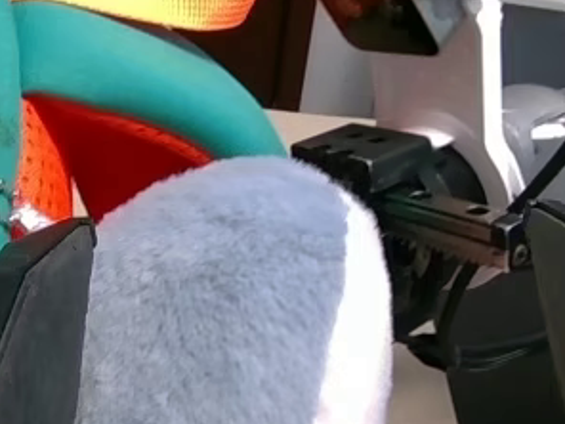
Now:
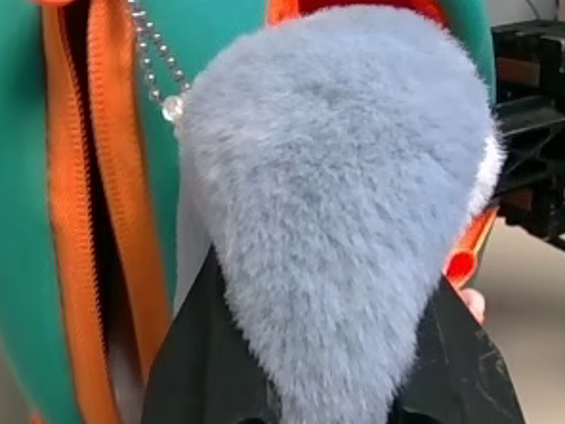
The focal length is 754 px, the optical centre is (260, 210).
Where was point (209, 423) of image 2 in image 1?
on the gripper
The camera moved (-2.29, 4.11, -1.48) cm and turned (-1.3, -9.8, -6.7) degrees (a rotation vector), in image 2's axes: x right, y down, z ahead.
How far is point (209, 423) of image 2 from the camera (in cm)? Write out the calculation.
In image 1: it moves with the camera, so can't triangulate
Depth ≈ 8.1 cm
